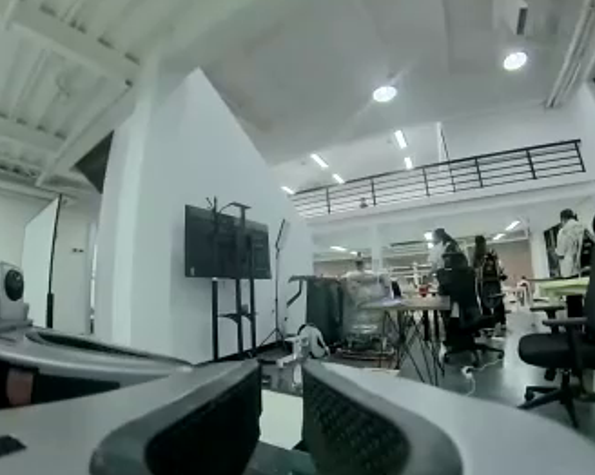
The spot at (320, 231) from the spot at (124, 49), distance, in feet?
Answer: 18.4
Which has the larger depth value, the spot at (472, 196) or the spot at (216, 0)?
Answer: spot at (472, 196)
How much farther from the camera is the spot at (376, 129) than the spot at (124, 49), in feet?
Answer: 16.7
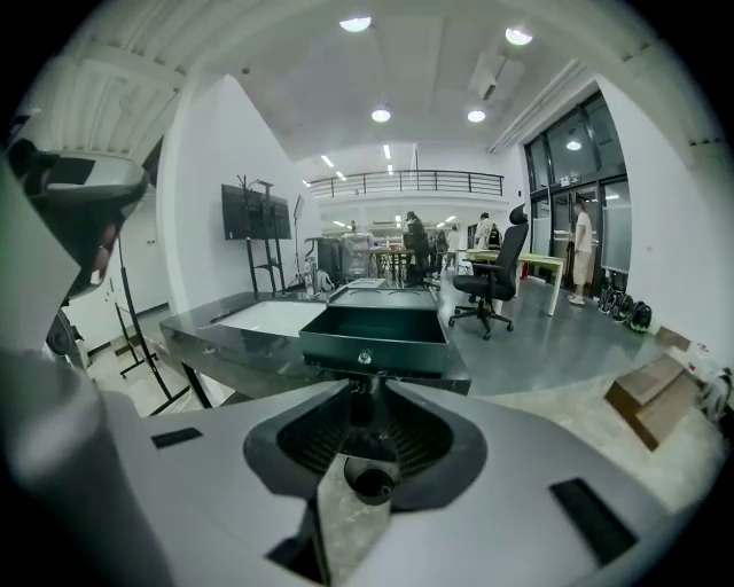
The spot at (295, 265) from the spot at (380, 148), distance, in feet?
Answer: 20.3
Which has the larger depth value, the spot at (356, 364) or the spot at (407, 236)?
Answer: spot at (407, 236)
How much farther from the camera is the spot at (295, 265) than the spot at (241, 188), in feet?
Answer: 4.5
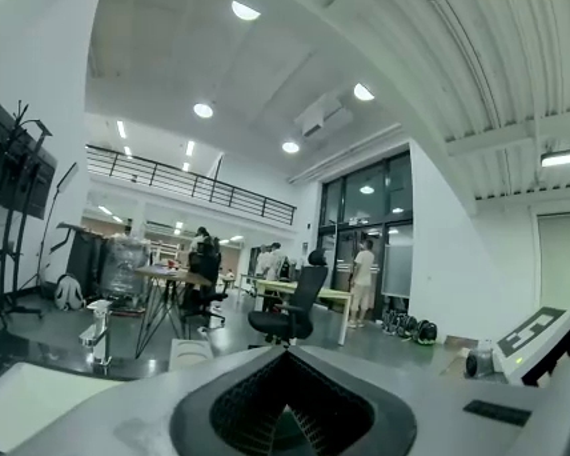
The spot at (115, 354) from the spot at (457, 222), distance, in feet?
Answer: 16.8
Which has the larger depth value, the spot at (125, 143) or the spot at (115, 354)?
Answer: spot at (125, 143)
